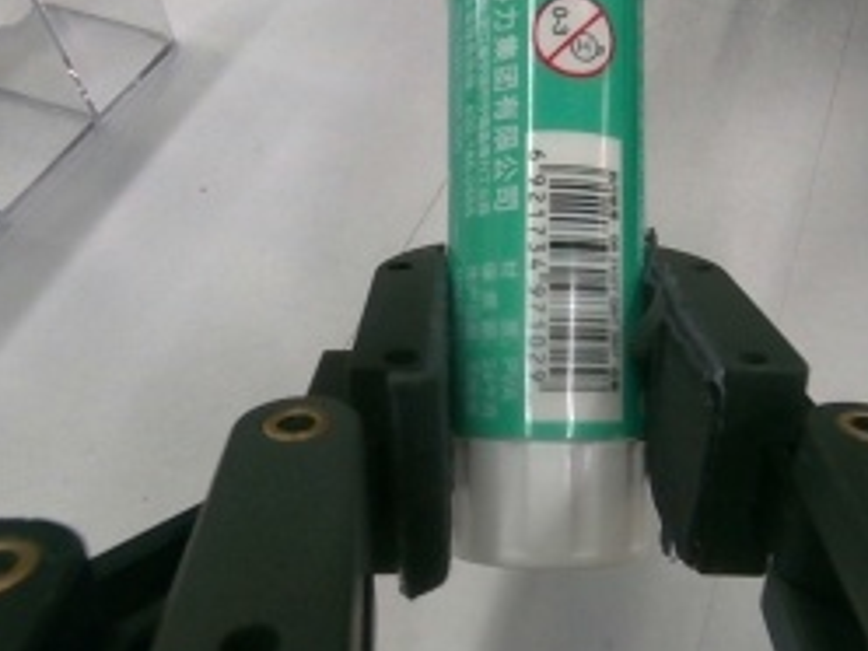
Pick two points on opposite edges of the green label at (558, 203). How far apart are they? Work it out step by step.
Real size ≈ 2.2 cm
Endpoints: (453, 203), (638, 203)
Apparent size = 638 - 453 = 185 px
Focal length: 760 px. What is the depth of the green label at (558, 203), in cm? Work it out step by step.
Depth = focal length × real size / apparent size = 760 × 2.2 / 185 = 9.0 cm
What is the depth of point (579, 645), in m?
0.141
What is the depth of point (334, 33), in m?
0.239
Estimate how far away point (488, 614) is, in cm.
14.4
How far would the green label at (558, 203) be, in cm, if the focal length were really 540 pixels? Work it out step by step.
Depth = focal length × real size / apparent size = 540 × 2.2 / 185 = 6.4 cm
